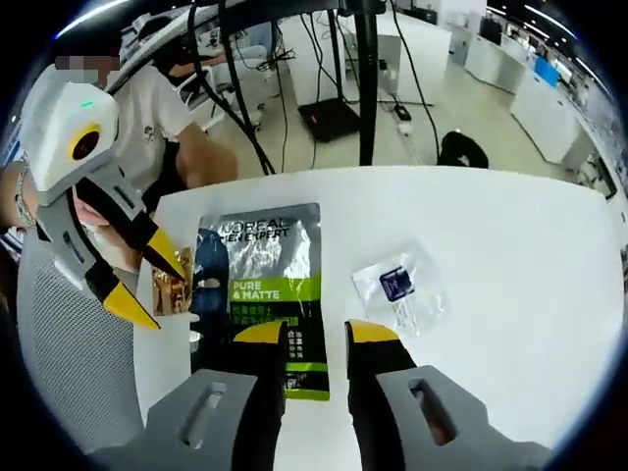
Question: Of the dark label at 397,289 and the small gold foil sachet at 173,285, which has the smaller depth? Tell me briefly.
Answer: The closer one is the dark label.

Question: Estimate the distance between the camera and point 212,147. Tell me briefly.
Answer: Its depth is about 20.3 inches.

Question: How far into the scene is the white round table at 492,225, counting from the camera? Tell me briefly.
Answer: That's 5.9 inches.

Question: Which is more close to camera, point 380,234 or point 355,317? Tell me briefly.
Answer: Looks like point 355,317.

Question: What's the range from the camera to point 457,222? Tell me briefly.
Answer: Close to 6.2 inches.

Question: is the camera less than 30 inches away from point 231,138
(Y/N)
Answer: N.

Question: Could you check if point 274,300 is closer to the camera than 3 inches? (Y/N)
Answer: N.

